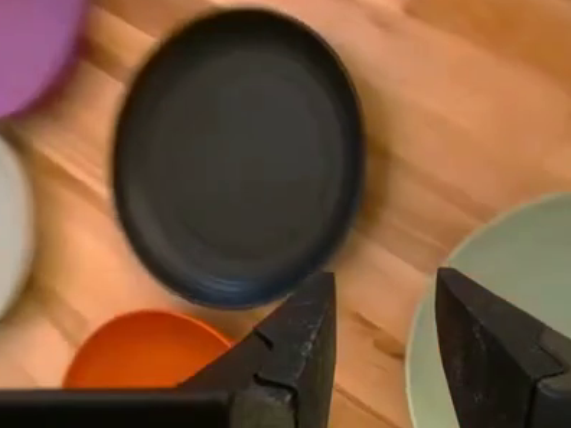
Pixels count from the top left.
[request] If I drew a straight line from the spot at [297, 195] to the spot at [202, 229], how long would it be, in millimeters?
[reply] 78 mm
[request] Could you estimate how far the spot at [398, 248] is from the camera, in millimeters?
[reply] 284 mm
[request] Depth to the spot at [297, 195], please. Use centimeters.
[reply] 30.9 cm
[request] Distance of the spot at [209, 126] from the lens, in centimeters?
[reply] 33.9 cm
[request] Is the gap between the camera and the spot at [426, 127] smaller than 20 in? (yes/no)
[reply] Yes
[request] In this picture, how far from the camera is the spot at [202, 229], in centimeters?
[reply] 34.2 cm
